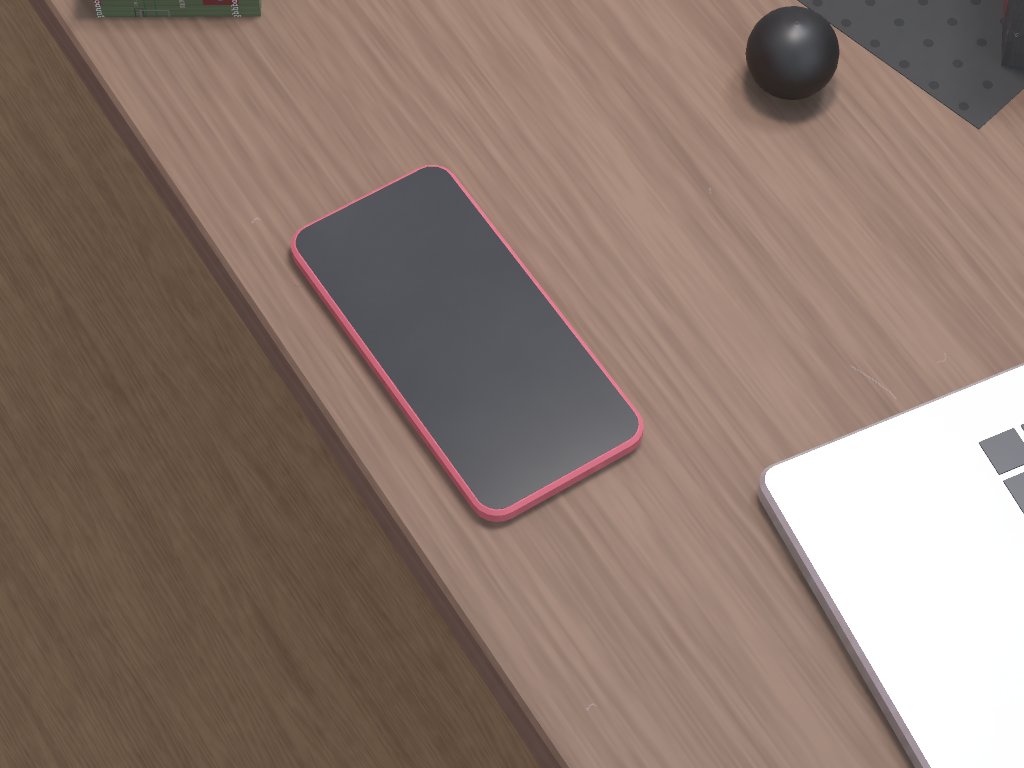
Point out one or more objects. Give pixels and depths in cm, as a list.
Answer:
- ball [792,52]: 110.1 cm

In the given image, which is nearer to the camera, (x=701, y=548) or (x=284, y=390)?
(x=701, y=548)

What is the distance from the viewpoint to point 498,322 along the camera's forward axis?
106.1cm

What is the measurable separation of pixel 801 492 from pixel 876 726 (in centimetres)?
9.7

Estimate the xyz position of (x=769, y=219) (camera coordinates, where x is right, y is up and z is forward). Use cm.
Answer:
(10.8, 6.9, 109.9)

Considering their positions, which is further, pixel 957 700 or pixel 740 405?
pixel 740 405

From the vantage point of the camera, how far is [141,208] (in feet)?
6.75

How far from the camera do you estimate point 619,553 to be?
1015mm

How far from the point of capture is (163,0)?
3.754 ft

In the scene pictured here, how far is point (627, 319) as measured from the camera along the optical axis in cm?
107.2

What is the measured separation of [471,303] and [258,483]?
0.89m

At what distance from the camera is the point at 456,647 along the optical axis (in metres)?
1.86

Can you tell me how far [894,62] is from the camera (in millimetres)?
1143

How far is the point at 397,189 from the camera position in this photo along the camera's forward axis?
109.6 cm

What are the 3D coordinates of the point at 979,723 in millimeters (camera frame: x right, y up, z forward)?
(172, -125, 965)

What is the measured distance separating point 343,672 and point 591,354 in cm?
83.6

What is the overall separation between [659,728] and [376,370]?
0.19m
